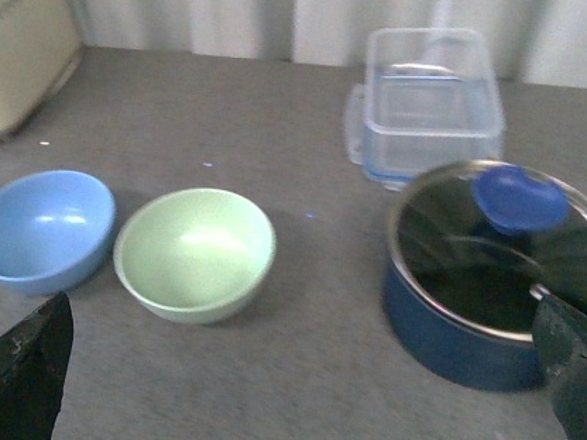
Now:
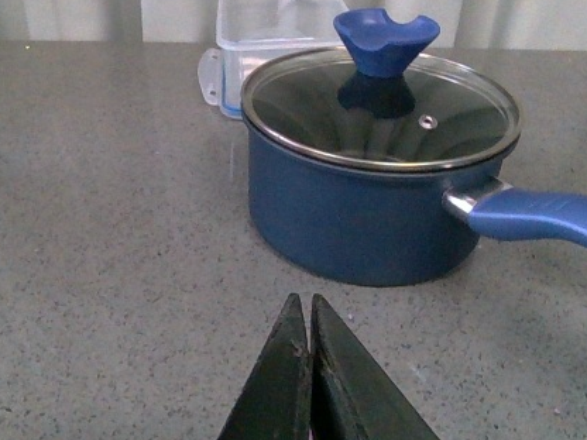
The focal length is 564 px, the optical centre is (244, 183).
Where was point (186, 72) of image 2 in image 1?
[333, 109]
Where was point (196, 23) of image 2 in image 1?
[345, 47]
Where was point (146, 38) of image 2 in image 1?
[296, 59]
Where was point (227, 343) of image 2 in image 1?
[358, 426]
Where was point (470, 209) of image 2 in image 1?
hidden
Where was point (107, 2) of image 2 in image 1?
[264, 24]
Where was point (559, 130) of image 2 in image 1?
out of view
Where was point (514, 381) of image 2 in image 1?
out of view
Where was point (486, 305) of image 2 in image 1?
hidden
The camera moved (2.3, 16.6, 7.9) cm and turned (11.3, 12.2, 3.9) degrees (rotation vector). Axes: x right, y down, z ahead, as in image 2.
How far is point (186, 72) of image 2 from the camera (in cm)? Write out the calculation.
In image 1: (333, 109)
Lens distortion: small
Without the rotation = (333, 109) rotated by (-11.3, -12.2, -3.9) degrees = (210, 220)
Shift in y = 220 - 72 = 148 px
Pixels from centre = 220 - 183 = 37 px
Depth = (focal length × move down - pixels from centre × move ahead) / shift = (564 × 16.6 - 37 × 7.9) / 148 = (9362.4 - 292.3) / 148 = 9070.1 / 148 = 61.3 cm
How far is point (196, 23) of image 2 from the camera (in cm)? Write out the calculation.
In image 1: (345, 47)
Lens distortion: small
Without the rotation = (345, 47) rotated by (-11.3, -12.2, -3.9) degrees = (217, 160)
Shift in y = 160 - 23 = 137 px
Pixels from centre = 160 - 183 = -23 px
Depth = (focal length × move down - pixels from centre × move ahead) / shift = (564 × 16.6 - (-23) × 7.9) / 137 = (9362.4 - (-181.7)) / 137 = 9544.1 / 137 = 69.7 cm
